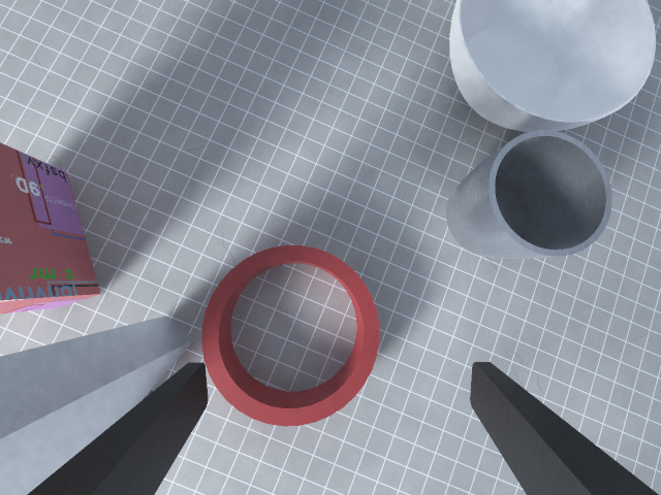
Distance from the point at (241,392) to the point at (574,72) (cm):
29.0
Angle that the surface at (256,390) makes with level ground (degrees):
90
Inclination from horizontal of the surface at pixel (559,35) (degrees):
52
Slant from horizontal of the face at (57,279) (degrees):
90
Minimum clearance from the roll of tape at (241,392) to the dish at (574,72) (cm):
12.0
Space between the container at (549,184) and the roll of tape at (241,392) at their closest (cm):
6.6
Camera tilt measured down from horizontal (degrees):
83
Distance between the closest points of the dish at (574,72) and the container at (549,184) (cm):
1.2
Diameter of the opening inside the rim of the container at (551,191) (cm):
5.6
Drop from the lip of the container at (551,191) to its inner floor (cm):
5.1
